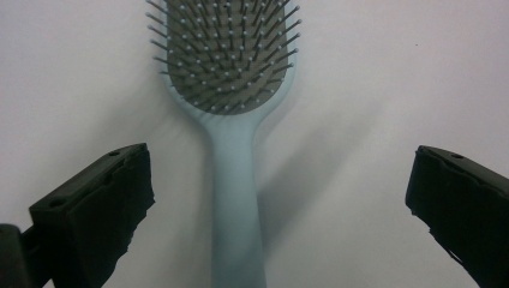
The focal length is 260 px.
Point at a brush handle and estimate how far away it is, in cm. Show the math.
Location: (238, 250)
Edge pixels: (213, 207), (258, 206)
Size in pixels = sqrt((258 - 213)^2 + (207 - 206)^2) = 45 px
Actual size: about 2.2 cm
Depth = focal length * actual size / size in pixels = 260 * 2.2 / 45 = 12.7 cm
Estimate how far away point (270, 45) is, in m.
0.129
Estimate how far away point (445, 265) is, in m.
0.150
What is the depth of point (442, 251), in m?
0.151
